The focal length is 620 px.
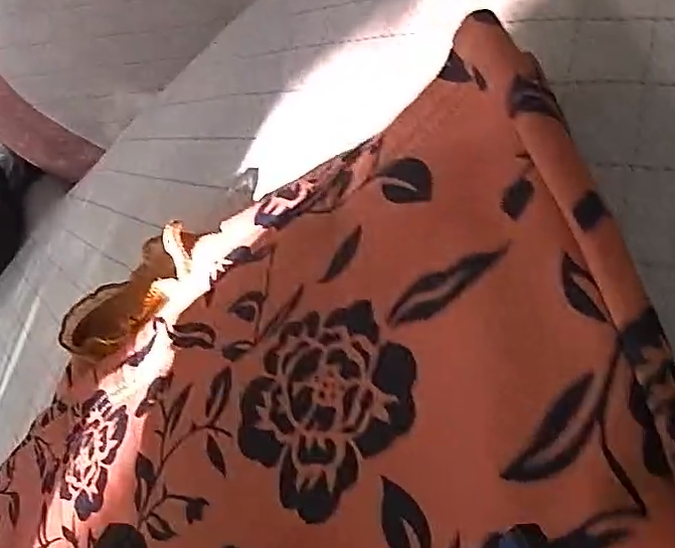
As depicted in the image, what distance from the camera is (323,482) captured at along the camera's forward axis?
0.193m

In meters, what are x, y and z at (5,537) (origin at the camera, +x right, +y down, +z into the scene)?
(-0.225, 0.171, 0.346)

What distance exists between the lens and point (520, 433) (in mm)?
147

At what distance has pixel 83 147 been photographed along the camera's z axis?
24.31 inches

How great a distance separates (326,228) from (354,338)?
0.201ft

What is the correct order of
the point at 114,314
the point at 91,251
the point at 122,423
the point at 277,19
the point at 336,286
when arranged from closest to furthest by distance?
the point at 336,286
the point at 122,423
the point at 114,314
the point at 277,19
the point at 91,251

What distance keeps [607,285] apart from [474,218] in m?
0.055

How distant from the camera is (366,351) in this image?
0.204 meters

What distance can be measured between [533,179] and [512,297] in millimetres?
42

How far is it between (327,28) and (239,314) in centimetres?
20.0

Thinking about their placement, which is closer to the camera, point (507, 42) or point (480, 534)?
point (480, 534)

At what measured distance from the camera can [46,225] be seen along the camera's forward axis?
2.060 feet

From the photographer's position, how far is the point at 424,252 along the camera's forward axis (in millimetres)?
204

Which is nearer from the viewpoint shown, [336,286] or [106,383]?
[336,286]

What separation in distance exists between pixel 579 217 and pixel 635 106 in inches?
2.61

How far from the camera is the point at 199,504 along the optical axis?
0.747 feet

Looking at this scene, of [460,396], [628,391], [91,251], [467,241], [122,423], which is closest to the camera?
[628,391]

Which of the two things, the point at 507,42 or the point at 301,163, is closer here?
the point at 507,42

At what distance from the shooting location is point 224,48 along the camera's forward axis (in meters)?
0.484

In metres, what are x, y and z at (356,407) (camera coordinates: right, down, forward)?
(0.006, 0.043, 0.196)

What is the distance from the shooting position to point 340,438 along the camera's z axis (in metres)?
0.196

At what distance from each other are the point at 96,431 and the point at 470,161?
0.779 feet

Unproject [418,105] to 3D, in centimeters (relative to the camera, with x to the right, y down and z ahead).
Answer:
(3.3, -6.9, 24.4)
